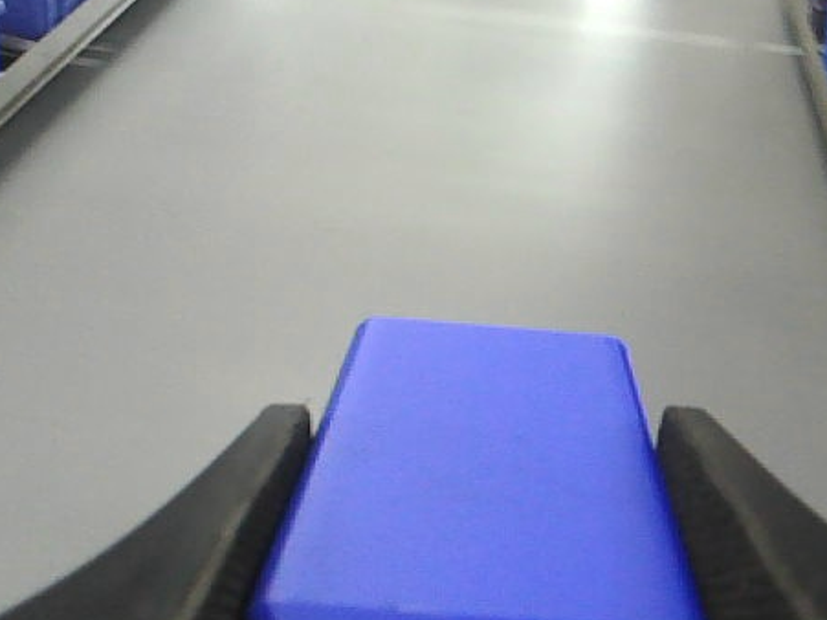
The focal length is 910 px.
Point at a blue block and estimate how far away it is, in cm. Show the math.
Position in the image: (479, 560)
Opposite edges: (288, 518), (670, 518)
Apparent size = 670 - 288 = 382 px
Real size: about 4.5 cm
Depth = focal length * real size / apparent size = 910 * 4.5 / 382 = 10.7 cm
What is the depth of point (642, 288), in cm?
172.5
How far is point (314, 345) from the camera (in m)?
1.568
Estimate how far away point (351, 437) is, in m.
0.134
